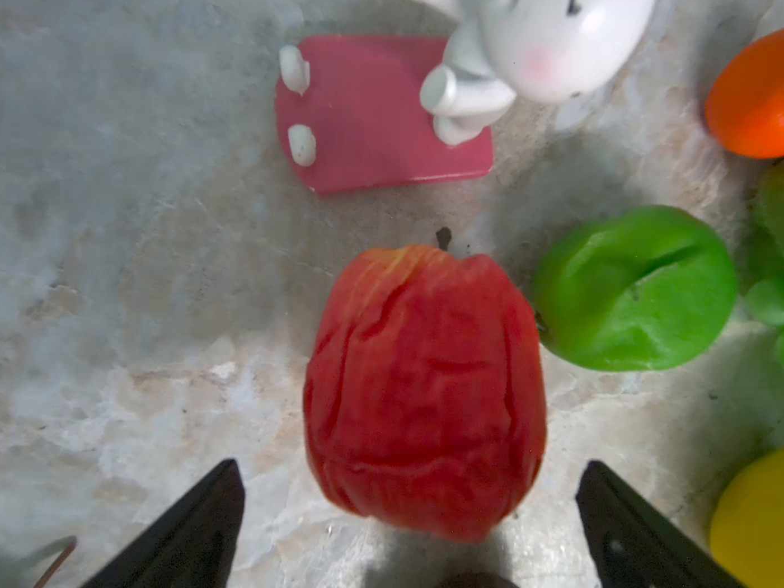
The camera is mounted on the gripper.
**Question:** How far left/right, up/down and in/out from the fingertips is the red apple?
**Answer:** 0.4 centimetres right, 2.5 centimetres up, 0.4 centimetres forward.

**Question:** Gripper-frame vertical error to the white rabbit figurine?
**Answer:** 9.5 centimetres up.

**Question:** Exercise: find the lateral displacement from the fingertips to the white rabbit figurine.
**Answer:** 2.8 centimetres right.

